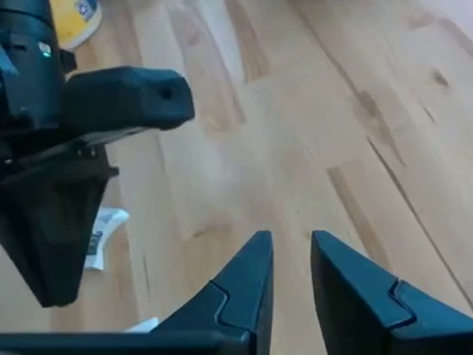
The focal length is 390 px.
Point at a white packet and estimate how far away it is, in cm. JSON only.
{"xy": [111, 217], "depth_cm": 34.3}
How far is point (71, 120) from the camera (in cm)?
17.7
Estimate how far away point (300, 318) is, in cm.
27.1
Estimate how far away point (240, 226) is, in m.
0.316
